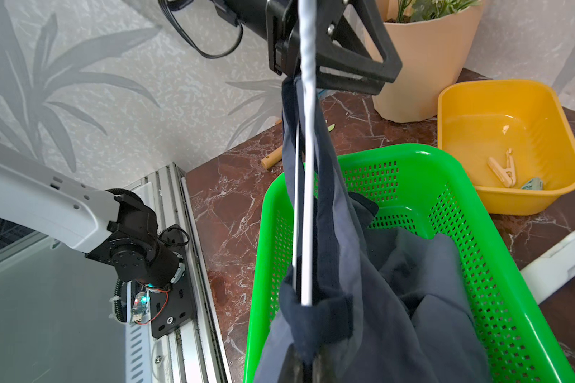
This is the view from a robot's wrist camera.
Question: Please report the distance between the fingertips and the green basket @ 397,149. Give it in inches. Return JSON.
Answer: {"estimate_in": 12.5}

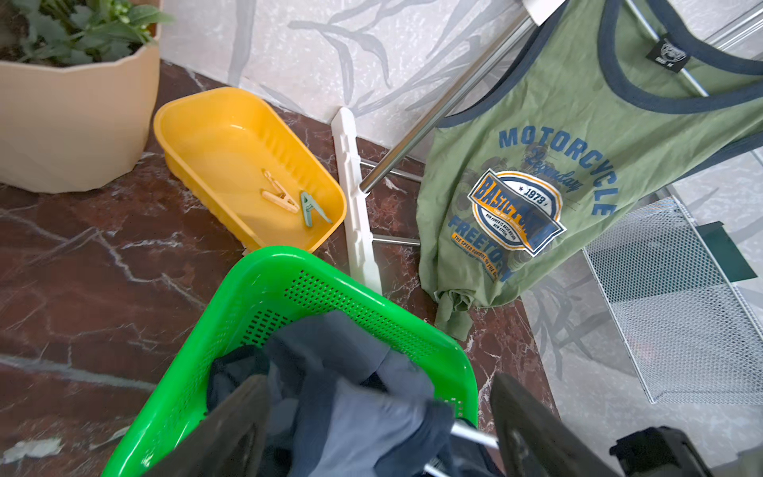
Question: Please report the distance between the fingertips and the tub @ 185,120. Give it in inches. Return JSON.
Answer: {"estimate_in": 16.4}

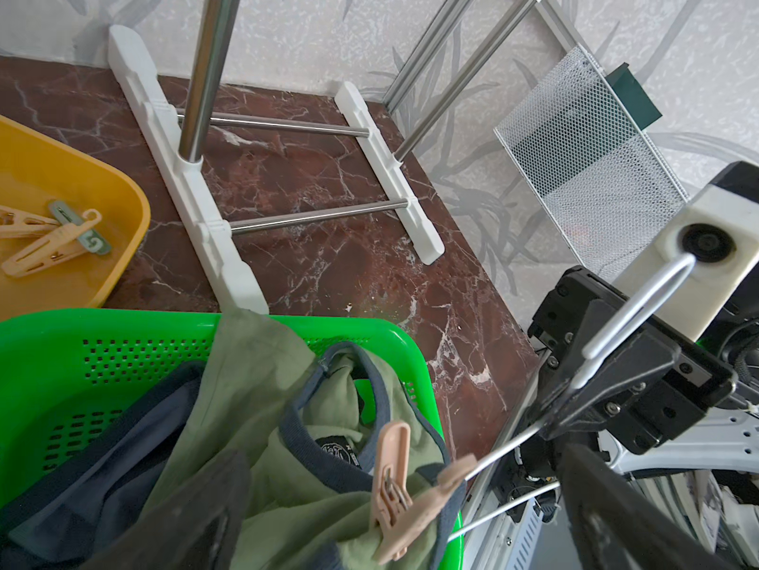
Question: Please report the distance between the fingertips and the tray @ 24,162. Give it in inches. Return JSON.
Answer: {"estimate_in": 16.4}

